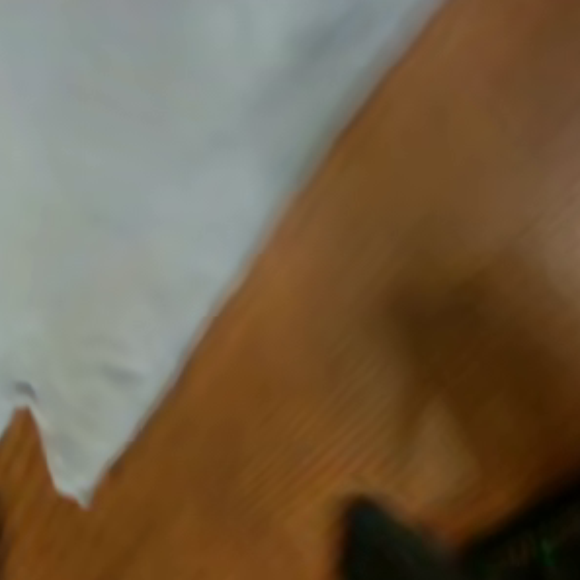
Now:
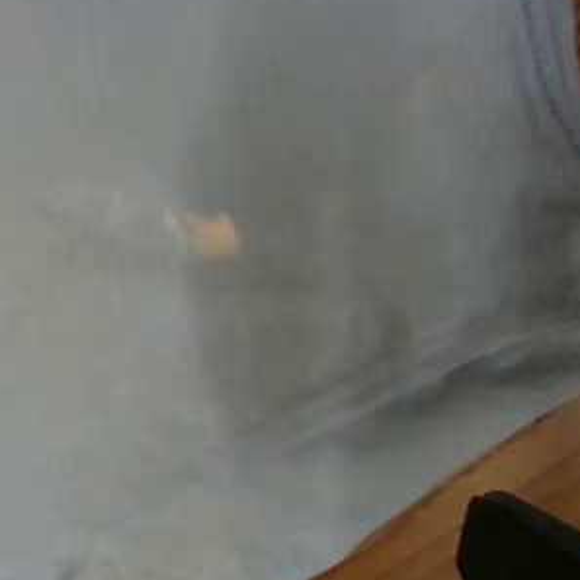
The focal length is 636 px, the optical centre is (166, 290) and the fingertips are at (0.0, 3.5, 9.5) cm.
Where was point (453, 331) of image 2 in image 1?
[293, 5]
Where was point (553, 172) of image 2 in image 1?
out of view
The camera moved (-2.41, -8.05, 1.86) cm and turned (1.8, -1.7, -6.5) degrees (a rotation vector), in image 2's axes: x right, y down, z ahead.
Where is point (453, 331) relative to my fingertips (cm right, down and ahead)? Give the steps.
In image 1: (293, 5)
Lens distortion: small
Without the rotation = (293, 5) rotated by (-1.8, 1.7, 6.5) degrees = (341, 44)
Disparity in y = 44 - 331 = -287 px
Pixels from centre = 44 - 290 = -246 px
Depth = (focal length * move down - pixels from centre * move ahead) / disparity = (636 * (-8.05) - (-246) * 1.86) / (-287) = (-5119.8 - (-457.56)) / (-287) = -4662.24 / (-287) = 16.2 cm
Right of the camera = (x - centre x) * depth / focal length = (453 - 166) * 16.2 / 636 = 7.3 cm
Down from the camera = (y - centre y) * depth / focal length = (331 - 290) * 16.2 / 636 = 1.0 cm
Offset = (right, down, depth) - fingertips = (7.3, 1.0, 16.2) - (0.0, 3.5, 9.5) = (7.3, -2.5, 6.7) cm
Would closing now pinch that exact spot? no
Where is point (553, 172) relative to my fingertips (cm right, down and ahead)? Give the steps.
In image 1: out of view, so can't triangulate
Depth by eye: about 14.2 cm
Right of the camera = (x - centre x) * depth / focal length = (553 - 166) * 14.2 / 636 = 8.6 cm
Down from the camera = (y - centre y) * depth / focal length = (172 - 290) * 14.2 / 636 = -2.6 cm
Offset = (right, down, depth) - fingertips = (8.6, -2.6, 14.2) - (0.0, 3.5, 9.5) = (8.6, -6.1, 4.7) cm
Would closing now pinch that exact spot? no
